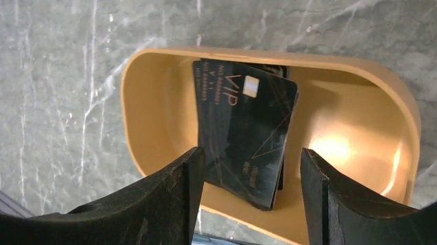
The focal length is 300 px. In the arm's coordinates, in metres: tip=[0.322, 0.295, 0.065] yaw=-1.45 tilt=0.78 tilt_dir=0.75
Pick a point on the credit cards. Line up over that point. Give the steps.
Credit cards: pixel (241, 113)
Where the gripper would land: (277, 141)
Offset right in the picture ≈ -0.022 m
Offset up in the picture ≈ 0.014 m
Picture right, in the arm's axes = (cos(yaw), sin(yaw)) = (cos(-1.45), sin(-1.45)) = (0.121, -0.993)
Picture up, in the arm's axes = (-sin(yaw), cos(yaw)) = (0.993, 0.121)
Move = offset right × picture right + offset up × picture up = -0.022 × (0.121, -0.993) + 0.014 × (0.993, 0.121) = (0.011, 0.024) m
Target = tip + move = (0.322, 0.295) + (0.011, 0.024) = (0.333, 0.319) m
Length of the move = √(0.011² + 0.024²) = 0.026 m
Already lined up (within 0.02 m)? 0.026 ≥ 0.02, so no
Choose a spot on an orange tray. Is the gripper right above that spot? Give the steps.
Orange tray: pixel (131, 93)
Where the gripper would land: (277, 141)
Offset right in the picture ≈ -0.111 m
Offset up in the picture ≈ 0.020 m
Picture right, in the arm's axes = (cos(yaw), sin(yaw)) = (cos(-1.45), sin(-1.45)) = (0.121, -0.993)
Picture up, in the arm's axes = (-sin(yaw), cos(yaw)) = (0.993, 0.121)
Move = offset right × picture right + offset up × picture up = -0.111 × (0.121, -0.993) + 0.020 × (0.993, 0.121) = (0.006, 0.113) m
Target = tip + move = (0.322, 0.295) + (0.006, 0.113) = (0.328, 0.408) m
Length of the move = √(0.006² + 0.113²) = 0.113 m
Lined up (within 0.02 m)? 0.113 ≥ 0.02, so no
